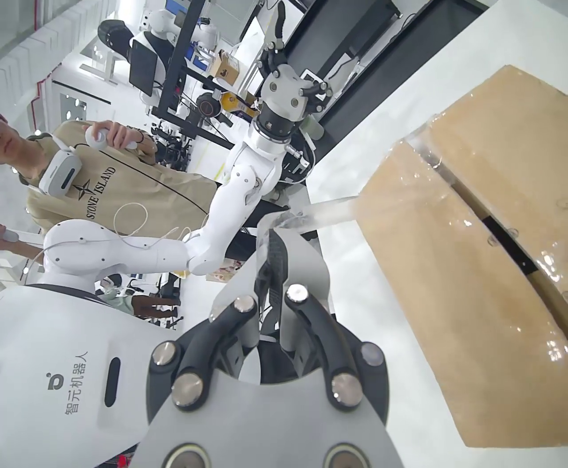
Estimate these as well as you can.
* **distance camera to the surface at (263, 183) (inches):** 16.6
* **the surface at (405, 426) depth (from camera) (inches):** 13.4
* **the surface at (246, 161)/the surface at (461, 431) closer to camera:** surface at (461, 431)
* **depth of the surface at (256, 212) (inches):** 42.0
